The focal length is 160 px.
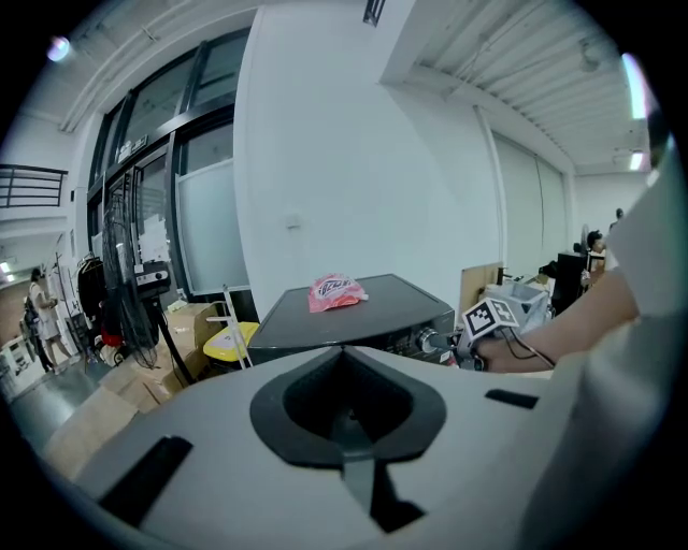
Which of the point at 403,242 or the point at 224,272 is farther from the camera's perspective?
the point at 224,272

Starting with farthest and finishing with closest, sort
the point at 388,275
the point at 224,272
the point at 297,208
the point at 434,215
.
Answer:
1. the point at 224,272
2. the point at 434,215
3. the point at 297,208
4. the point at 388,275

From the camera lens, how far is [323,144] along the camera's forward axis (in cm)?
94.2

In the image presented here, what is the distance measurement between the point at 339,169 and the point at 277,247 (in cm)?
67.7

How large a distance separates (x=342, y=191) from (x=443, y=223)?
2.725 ft

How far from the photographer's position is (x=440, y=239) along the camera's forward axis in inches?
46.06

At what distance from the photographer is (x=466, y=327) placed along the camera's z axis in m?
0.272

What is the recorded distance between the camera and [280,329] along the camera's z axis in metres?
0.448

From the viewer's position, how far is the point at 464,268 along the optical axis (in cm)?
124.7

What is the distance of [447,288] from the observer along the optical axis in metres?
1.259

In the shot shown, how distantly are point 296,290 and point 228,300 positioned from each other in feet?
1.073

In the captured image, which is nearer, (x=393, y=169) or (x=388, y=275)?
(x=388, y=275)

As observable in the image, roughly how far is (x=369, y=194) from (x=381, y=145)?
401 millimetres

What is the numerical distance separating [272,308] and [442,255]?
1.267 metres

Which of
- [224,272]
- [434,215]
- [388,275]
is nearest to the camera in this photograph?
[388,275]

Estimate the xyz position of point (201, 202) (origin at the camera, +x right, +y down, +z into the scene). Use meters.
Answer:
(-1.363, -0.659, 1.190)

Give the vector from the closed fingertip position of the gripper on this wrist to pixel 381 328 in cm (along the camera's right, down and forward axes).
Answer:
(8.8, 9.4, 28.7)

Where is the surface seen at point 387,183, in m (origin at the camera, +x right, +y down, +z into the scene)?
(0.310, -0.623, 1.044)

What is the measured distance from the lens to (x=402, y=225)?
1.113 m

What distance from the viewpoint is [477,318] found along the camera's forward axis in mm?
247

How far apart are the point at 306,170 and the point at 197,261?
137.6cm

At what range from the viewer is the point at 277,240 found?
1.040m

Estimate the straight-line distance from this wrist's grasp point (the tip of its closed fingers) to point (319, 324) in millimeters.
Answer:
366

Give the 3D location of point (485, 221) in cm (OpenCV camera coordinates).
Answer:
(133.2, -46.4, 120.5)

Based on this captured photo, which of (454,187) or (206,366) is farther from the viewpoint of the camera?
(454,187)

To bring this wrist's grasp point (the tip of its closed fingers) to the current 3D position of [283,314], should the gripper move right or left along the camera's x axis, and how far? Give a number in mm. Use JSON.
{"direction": "left", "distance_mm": 223}

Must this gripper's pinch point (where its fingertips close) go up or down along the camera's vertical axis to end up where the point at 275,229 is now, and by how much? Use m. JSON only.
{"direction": "up", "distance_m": 0.334}
